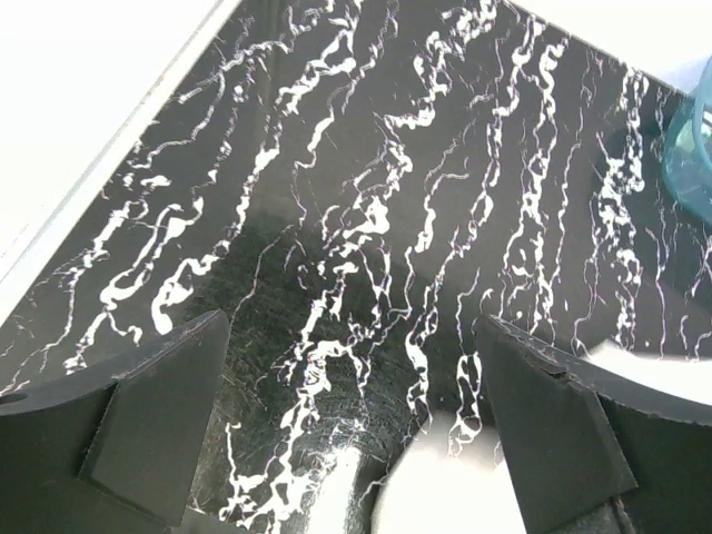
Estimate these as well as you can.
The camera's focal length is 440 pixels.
Depth of the spot at [660, 228] from the viewer?
1) 82.9 centimeters
2) 52.5 centimeters
2
Depth of the spot at [122, 483] from the viewer?
1) 3.9 centimeters
2) 0.8 centimeters
3) 8.4 centimeters
4) 1.8 centimeters
3
Depth of the spot at [633, 516] from the viewer?
1) 7.0 centimeters
2) 1.7 centimeters
3) 0.8 centimeters
4) 3.5 centimeters
1
Depth of the spot at [285, 482] from the viewer?
1) 20.5 centimeters
2) 33.5 centimeters
2
Depth of the spot at [155, 325] from the viewer?
1) 35.1 centimeters
2) 69.2 centimeters
3) 17.8 centimeters
1
Depth of the spot at [43, 506] from the viewer?
1) 3.3 centimeters
2) 6.6 centimeters
2
What's the z-distance of the spot at [421, 139] from the camera?
1) 48.1 centimeters
2) 16.8 centimeters
3) 81.3 centimeters
4) 28.5 centimeters
1
